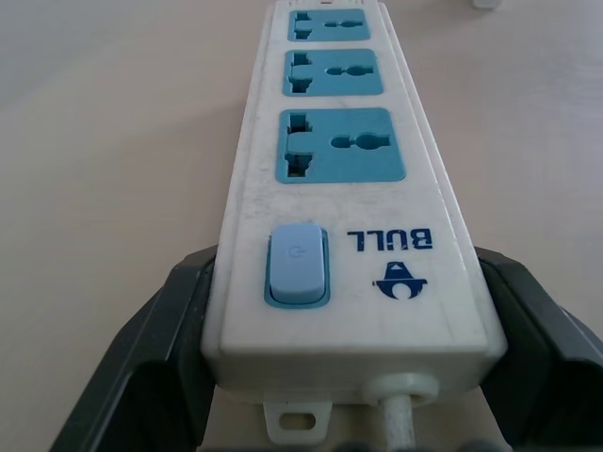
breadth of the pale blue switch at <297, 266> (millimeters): 11
